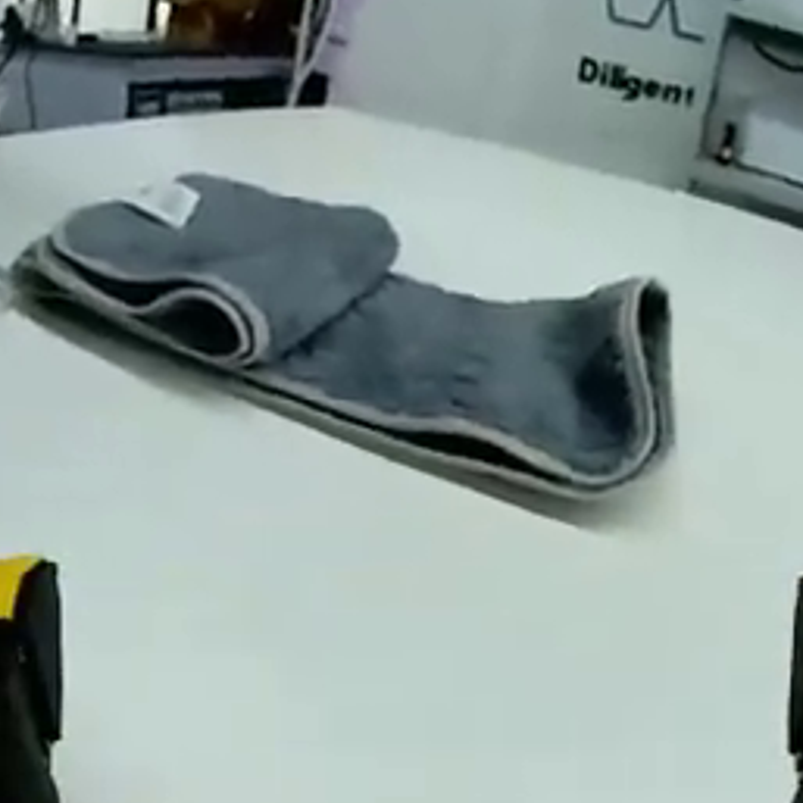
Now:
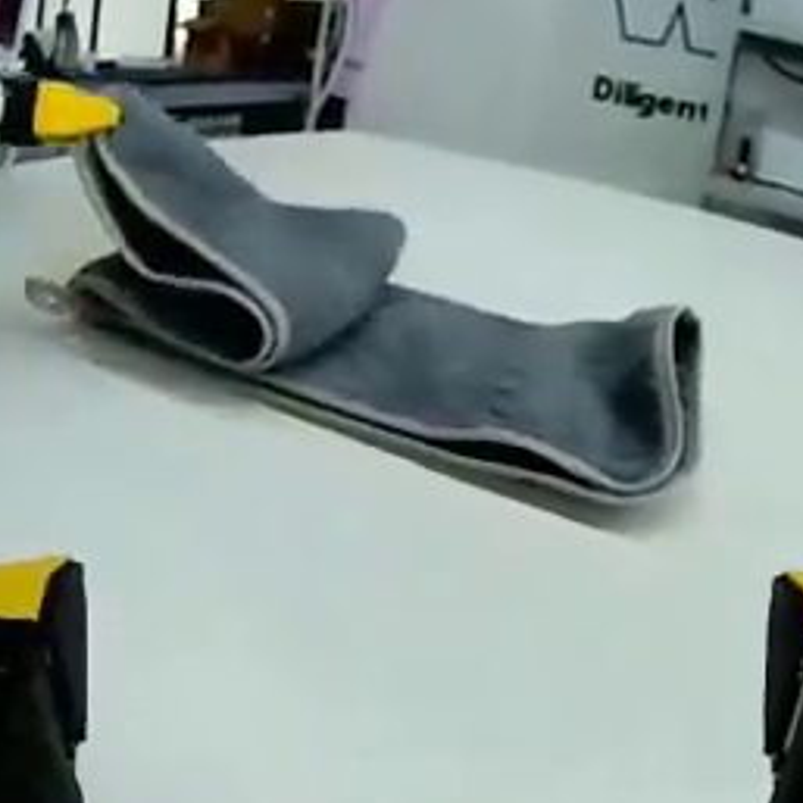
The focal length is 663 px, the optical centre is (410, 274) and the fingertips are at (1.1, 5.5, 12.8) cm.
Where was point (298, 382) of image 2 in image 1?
[260, 370]
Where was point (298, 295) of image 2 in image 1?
[275, 295]
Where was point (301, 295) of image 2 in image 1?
[278, 294]
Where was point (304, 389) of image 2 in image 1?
[265, 376]
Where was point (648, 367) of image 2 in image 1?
[613, 347]
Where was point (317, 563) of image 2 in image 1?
[282, 565]
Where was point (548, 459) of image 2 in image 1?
[511, 452]
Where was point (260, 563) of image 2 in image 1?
[227, 564]
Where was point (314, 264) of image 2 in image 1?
[290, 260]
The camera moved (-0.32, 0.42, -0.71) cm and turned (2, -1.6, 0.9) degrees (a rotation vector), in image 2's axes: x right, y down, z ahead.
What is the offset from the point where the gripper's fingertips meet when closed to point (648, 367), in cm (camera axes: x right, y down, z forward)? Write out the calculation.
Same point in image 1: (613, 347)
Lens distortion: too large to triangulate
Estimated depth ≈ 32.2 cm
Right of the camera ≈ 12.2 cm
Down from the camera ≈ 4.8 cm
From the fingertips = (right, down, depth) − fingertips = (12.2, 4.8, 32.2) − (1.1, 5.5, 12.8) = (11.1, -0.7, 19.4) cm
Would closing now pinch that exact spot? no
